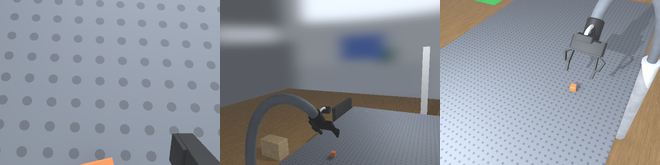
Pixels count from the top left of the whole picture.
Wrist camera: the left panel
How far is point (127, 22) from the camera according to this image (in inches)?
12.31

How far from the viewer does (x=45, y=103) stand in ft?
0.880

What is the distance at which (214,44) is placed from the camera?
0.319 m

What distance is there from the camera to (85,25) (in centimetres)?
30.4

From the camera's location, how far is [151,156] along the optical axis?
0.267 metres

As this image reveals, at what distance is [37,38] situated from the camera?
11.40 inches

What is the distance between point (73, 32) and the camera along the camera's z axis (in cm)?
29.9
